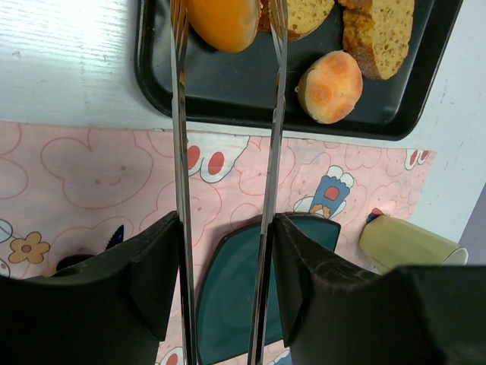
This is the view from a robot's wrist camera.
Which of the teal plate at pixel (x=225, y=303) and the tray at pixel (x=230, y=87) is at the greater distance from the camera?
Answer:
teal plate
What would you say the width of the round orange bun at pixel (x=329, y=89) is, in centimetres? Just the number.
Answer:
6.3
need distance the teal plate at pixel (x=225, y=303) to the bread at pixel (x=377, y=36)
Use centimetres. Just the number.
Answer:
31.1
